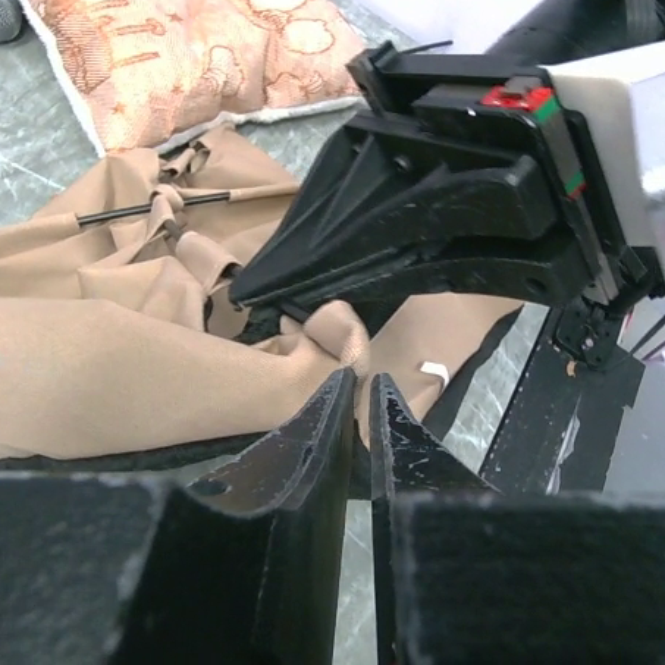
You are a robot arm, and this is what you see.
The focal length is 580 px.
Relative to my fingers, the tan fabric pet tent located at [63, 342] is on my left.
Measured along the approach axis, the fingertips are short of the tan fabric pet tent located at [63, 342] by 0.040 m.
